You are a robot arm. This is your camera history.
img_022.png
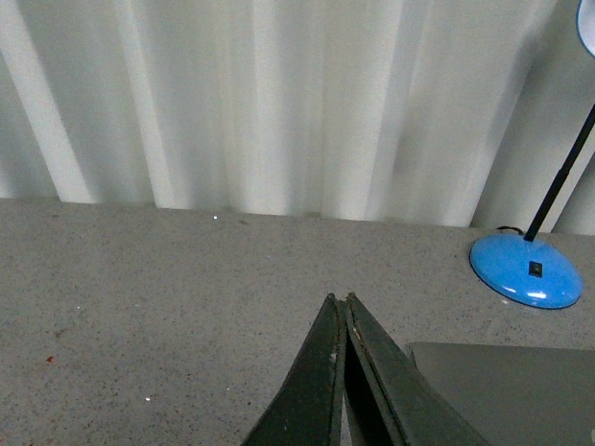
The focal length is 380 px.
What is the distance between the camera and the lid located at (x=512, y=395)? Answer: About 35.5 cm
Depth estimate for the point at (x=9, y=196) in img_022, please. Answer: About 61.7 cm
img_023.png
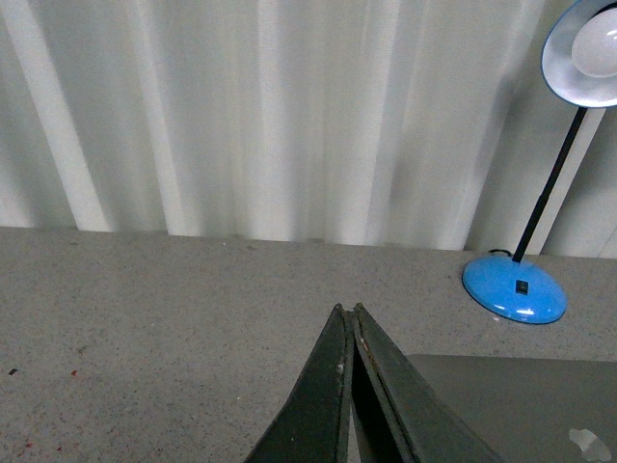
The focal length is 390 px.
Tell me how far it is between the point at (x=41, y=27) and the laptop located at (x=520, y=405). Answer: About 70.5 cm
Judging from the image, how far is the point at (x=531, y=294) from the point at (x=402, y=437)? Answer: About 53.5 cm
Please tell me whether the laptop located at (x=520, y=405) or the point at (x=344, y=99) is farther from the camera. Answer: The point at (x=344, y=99)
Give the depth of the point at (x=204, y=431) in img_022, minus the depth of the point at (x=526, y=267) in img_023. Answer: -23.8 cm
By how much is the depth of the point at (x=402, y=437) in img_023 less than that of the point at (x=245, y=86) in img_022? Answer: 43.2 cm
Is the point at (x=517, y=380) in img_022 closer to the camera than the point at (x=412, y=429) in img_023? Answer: No
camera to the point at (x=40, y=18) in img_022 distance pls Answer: About 46.0 cm
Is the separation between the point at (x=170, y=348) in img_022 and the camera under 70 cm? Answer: Yes
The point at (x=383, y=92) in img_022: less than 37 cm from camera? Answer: No
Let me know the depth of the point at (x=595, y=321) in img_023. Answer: About 51.6 cm
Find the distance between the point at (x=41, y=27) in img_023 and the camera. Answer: About 47.5 cm
